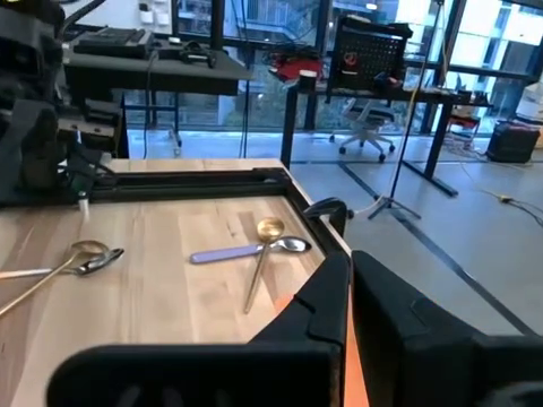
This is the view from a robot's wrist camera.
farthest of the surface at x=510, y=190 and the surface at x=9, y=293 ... surface at x=510, y=190
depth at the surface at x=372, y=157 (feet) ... 11.7
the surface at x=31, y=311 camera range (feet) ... 1.3
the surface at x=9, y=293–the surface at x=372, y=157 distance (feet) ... 11.3
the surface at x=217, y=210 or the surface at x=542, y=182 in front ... surface at x=217, y=210
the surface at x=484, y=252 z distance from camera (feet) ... 7.2
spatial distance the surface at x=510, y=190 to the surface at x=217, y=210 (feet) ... 11.3
